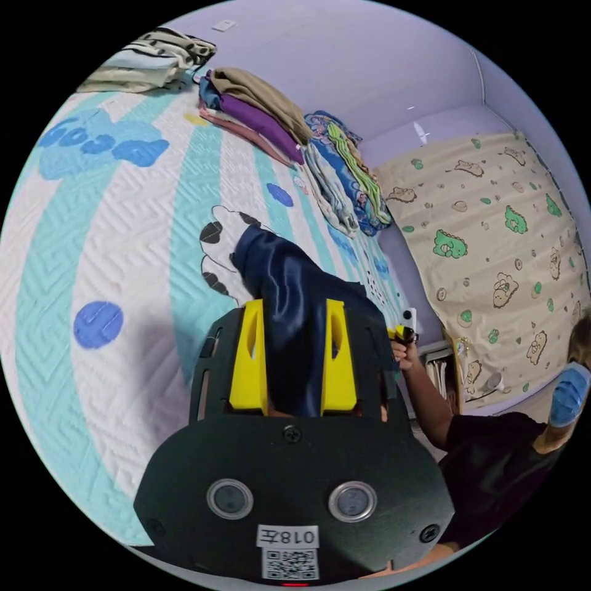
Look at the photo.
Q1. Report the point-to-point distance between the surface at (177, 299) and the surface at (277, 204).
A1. ~0.353 meters

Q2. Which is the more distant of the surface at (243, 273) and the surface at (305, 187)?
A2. the surface at (305, 187)

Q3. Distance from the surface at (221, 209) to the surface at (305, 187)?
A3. ~0.471 meters

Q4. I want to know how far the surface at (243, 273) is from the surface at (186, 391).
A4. ~0.177 meters

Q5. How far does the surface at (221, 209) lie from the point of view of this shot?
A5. ~0.266 meters

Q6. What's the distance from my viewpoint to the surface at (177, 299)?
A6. ~0.175 meters

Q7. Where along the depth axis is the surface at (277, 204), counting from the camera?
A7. ~0.408 meters

